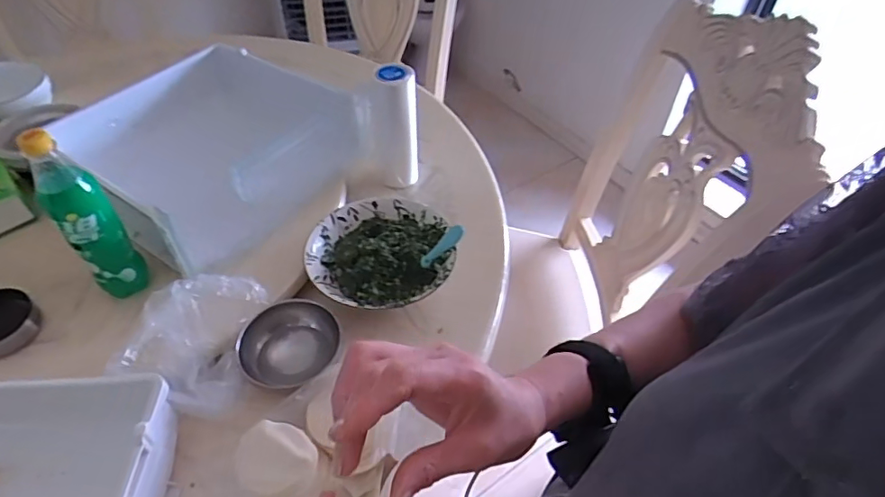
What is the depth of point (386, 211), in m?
0.74
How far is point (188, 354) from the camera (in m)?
0.61
